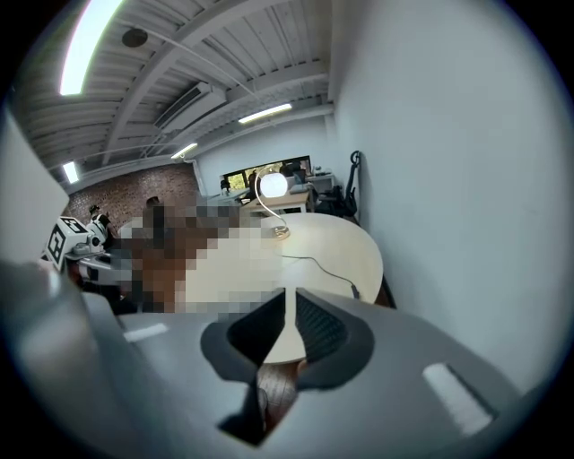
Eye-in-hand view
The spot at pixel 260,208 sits 1.500 meters from the camera.
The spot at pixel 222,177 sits 4.698 meters from the camera.
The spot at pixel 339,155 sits 2.905 meters from the camera.
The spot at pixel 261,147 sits 3.863 meters from the camera.
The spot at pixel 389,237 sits 0.947 meters from the camera.
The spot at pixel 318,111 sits 2.636 meters from the camera.
